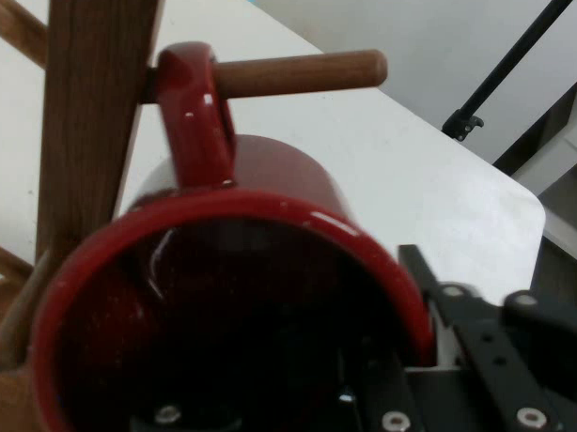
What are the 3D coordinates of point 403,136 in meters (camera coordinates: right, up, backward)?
(0.125, 0.086, -0.616)

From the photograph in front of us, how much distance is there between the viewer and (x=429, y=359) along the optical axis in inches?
5.21

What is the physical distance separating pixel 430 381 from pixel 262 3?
1011mm

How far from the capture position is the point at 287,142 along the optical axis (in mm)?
546

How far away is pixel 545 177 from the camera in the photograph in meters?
1.112

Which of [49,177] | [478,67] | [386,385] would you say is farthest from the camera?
[478,67]

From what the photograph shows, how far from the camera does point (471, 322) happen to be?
0.126 meters

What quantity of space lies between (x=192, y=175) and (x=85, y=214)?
54 mm

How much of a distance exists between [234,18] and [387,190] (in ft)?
0.834

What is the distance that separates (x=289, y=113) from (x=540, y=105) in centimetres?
63.5

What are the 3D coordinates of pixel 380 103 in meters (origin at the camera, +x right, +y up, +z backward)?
(0.102, 0.125, -0.633)

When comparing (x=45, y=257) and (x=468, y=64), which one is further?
(x=468, y=64)

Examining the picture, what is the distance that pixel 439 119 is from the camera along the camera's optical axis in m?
1.084

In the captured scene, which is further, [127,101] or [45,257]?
[45,257]

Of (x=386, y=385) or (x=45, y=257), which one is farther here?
(x=45, y=257)

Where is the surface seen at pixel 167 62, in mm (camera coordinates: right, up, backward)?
(-28, 35, -130)

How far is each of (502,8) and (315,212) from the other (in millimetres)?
902

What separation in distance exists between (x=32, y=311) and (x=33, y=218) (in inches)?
11.27

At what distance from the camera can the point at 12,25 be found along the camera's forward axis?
128 millimetres

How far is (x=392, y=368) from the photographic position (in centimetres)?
11.2

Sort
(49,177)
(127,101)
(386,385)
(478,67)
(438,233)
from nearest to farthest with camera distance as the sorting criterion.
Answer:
1. (386,385)
2. (127,101)
3. (49,177)
4. (438,233)
5. (478,67)

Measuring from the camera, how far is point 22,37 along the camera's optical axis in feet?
0.427

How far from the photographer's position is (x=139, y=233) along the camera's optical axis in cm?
12.3
